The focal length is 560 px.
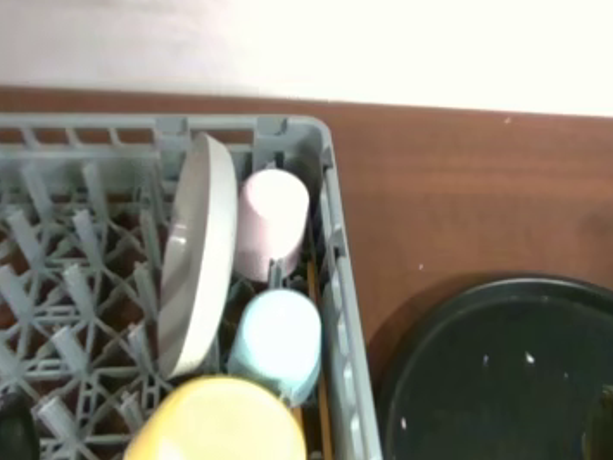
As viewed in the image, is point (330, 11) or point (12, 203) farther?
point (330, 11)

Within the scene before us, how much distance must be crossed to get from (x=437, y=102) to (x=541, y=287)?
0.29 metres

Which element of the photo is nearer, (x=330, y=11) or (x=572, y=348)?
(x=572, y=348)

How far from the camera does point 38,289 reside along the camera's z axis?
507mm

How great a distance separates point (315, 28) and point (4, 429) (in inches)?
23.87

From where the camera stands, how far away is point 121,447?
438mm

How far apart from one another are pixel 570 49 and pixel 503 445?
467mm

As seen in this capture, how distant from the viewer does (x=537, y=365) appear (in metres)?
0.52

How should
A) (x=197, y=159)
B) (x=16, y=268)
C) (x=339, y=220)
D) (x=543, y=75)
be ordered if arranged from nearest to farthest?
(x=197, y=159)
(x=339, y=220)
(x=16, y=268)
(x=543, y=75)

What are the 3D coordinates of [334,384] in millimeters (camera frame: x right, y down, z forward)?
(22, 124, 451)

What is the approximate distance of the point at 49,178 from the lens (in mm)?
566

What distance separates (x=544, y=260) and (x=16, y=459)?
1.941ft

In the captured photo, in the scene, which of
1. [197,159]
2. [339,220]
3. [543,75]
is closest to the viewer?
[197,159]

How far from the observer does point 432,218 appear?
2.025ft

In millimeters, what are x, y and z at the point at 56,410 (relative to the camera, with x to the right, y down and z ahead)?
(-185, 133, 417)

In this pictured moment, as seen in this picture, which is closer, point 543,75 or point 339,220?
point 339,220

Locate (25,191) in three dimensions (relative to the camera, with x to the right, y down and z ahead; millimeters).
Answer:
(-280, -39, 560)

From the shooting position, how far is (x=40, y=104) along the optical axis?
0.67 metres

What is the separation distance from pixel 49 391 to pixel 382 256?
1.081ft

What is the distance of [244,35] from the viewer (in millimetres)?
636

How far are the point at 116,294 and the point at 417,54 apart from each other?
433 mm

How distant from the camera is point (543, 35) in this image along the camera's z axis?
646mm

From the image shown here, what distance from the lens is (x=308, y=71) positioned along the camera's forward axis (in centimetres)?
67.8
